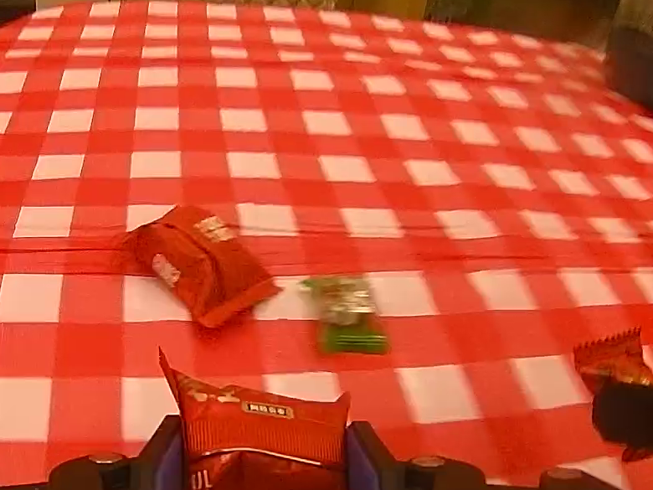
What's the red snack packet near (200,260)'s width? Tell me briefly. About 1.4 inches across.
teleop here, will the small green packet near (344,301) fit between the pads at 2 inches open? Yes.
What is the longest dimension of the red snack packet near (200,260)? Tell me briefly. About 2.0 inches.
